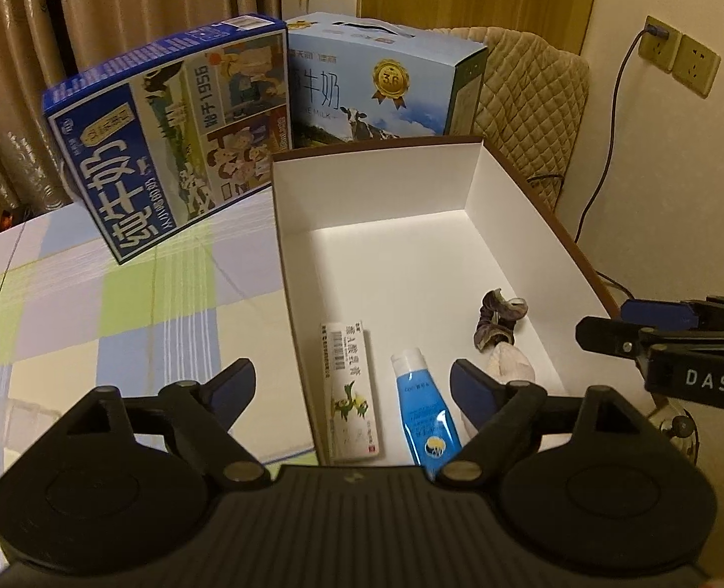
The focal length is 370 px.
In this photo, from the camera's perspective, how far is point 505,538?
4.5 centimetres

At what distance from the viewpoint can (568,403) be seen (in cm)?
8.7

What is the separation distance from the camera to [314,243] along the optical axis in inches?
16.99

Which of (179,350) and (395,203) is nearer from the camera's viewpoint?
(179,350)

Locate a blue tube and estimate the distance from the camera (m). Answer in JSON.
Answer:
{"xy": [425, 414], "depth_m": 0.302}

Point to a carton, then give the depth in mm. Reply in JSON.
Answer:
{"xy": [350, 387], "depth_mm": 304}

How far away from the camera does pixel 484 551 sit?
1.69 inches

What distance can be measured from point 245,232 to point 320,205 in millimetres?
104

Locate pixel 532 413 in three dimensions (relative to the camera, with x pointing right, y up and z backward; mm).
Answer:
(42, -30, -82)

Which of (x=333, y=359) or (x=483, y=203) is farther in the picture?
(x=483, y=203)

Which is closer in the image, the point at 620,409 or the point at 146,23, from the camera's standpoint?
the point at 620,409

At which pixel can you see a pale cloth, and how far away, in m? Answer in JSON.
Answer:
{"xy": [510, 362], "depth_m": 0.294}

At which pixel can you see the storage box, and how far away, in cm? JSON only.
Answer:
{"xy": [378, 177], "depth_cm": 40.3}

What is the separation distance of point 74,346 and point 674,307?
0.547m

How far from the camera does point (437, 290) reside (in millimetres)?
402

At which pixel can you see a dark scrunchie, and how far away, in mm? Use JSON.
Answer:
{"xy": [500, 319], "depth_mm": 339}

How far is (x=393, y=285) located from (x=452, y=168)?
158mm

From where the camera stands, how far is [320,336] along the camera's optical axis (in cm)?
33.3

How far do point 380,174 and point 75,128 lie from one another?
33.0 cm

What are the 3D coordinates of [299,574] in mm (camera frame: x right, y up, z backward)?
(-8, -38, -40)

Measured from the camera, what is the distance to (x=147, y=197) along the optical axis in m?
0.370

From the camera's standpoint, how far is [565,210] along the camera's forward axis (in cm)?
80.2
